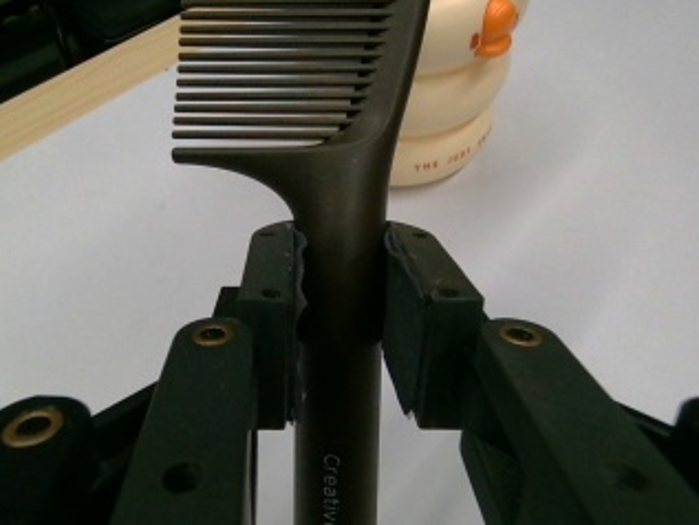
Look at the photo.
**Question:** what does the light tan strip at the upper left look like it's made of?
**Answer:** Wood

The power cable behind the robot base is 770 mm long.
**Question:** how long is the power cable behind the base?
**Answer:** 770 mm

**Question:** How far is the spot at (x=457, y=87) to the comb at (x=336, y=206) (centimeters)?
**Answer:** approximately 13.2 cm

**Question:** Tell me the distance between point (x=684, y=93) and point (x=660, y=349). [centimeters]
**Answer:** approximately 18.7 cm

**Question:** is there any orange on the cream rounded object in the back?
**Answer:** Yes, there is

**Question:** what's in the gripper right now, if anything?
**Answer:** The gripper is holding a dark comb by its handle.

